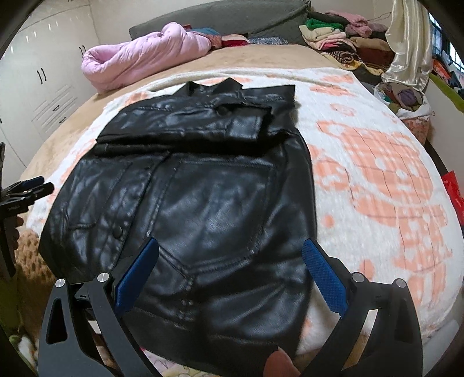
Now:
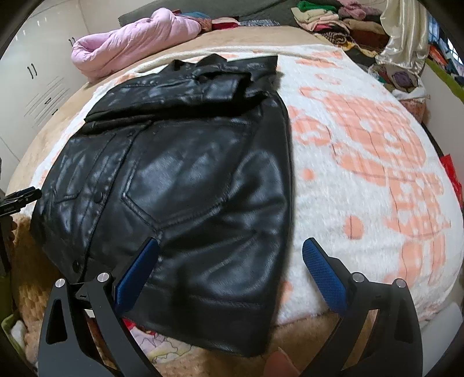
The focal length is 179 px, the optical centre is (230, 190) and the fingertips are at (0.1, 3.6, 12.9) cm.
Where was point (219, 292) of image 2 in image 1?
[252, 332]
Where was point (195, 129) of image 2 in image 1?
[218, 169]
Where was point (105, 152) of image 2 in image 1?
[121, 182]
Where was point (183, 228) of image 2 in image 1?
[214, 277]
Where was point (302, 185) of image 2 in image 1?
[323, 232]
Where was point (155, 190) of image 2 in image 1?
[181, 233]
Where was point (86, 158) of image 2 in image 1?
[101, 186]
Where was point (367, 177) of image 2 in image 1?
[380, 219]
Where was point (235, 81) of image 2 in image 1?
[258, 119]
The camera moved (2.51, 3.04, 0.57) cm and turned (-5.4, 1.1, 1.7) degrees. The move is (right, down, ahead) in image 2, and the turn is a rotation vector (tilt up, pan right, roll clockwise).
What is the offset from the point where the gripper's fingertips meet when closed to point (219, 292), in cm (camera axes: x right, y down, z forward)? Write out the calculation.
In image 1: (252, 332)
Lens distortion: too large to triangulate
Depth ≈ 11.5 cm
Right of the camera ≈ -0.8 cm
Down from the camera ≈ 7.5 cm
From the fingertips = (right, down, depth) - fingertips = (-0.8, 7.5, 11.5) - (0.1, 3.6, 12.9) = (-0.9, 3.9, -1.4) cm
If I closed now, would that point be between the fingertips? no
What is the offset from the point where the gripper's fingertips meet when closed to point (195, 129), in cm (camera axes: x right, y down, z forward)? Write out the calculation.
In image 1: (218, 169)
Lens distortion: too large to triangulate
Depth ≈ 21.6 cm
Right of the camera ≈ -4.6 cm
Down from the camera ≈ -7.8 cm
From the fingertips = (right, down, depth) - fingertips = (-4.6, -7.8, 21.6) - (0.1, 3.6, 12.9) = (-4.7, -11.4, 8.7) cm
If I closed now, would that point be between the fingertips? no
